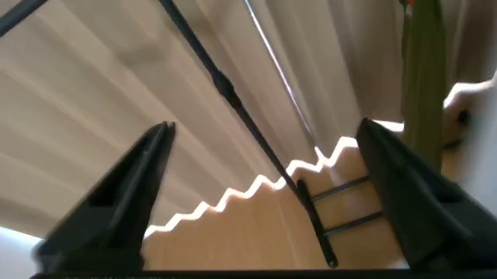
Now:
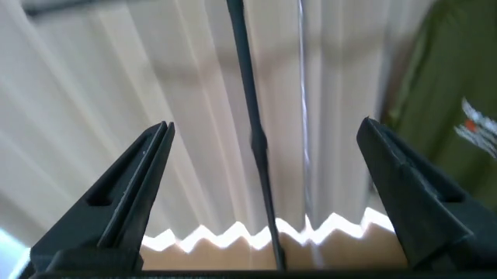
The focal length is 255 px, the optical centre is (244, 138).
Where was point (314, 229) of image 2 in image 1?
[328, 157]
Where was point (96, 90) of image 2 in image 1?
[83, 98]
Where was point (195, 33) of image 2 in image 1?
[139, 12]
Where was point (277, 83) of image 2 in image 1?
[232, 30]
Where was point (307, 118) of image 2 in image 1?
[275, 53]
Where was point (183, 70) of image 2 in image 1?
[145, 51]
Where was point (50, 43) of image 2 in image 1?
[26, 71]
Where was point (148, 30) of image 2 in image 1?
[99, 26]
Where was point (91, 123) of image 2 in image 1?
[93, 129]
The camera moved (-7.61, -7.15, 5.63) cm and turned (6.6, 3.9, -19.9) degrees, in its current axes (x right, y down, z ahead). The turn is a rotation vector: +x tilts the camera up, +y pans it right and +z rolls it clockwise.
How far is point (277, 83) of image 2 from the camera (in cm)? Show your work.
Match in image 1: (232, 30)
Lens distortion: small
Without the rotation = (232, 30) rotated by (-6.6, -3.9, 19.9) degrees = (247, 62)
Shift in x = 247 - 277 = -30 px
Pixels from centre = 247 - 244 = 3 px
Depth = (focal length * move right - pixels from centre * move ahead) / shift = (255 * (-7.61) - 3 * 5.63) / (-30) = (-1940.55 - 16.89) / (-30) = -1957.44 / (-30) = 65.2 cm
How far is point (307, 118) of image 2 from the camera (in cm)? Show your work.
Match in image 1: (275, 53)
Lens distortion: small
Without the rotation = (275, 53) rotated by (-6.6, -3.9, 19.9) degrees = (278, 97)
Shift in x = 278 - 307 = -29 px
Pixels from centre = 278 - 244 = 34 px
Depth = (focal length * move right - pixels from centre * move ahead) / shift = (255 * (-7.61) - 34 * 5.63) / (-29) = (-1940.55 - 191.42) / (-29) = -2131.97 / (-29) = 73.5 cm
